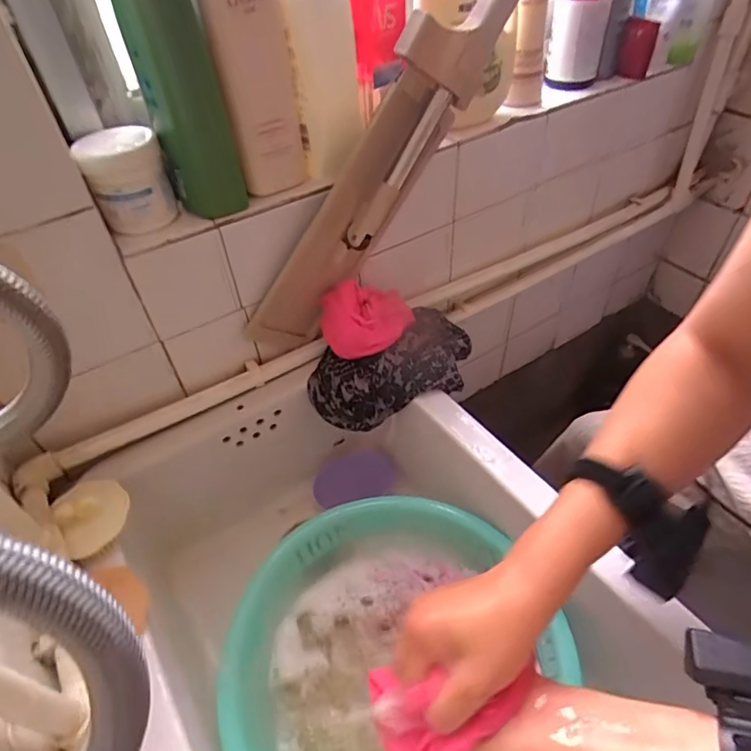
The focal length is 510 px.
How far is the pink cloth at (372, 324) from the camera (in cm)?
60.5
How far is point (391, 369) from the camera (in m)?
0.60
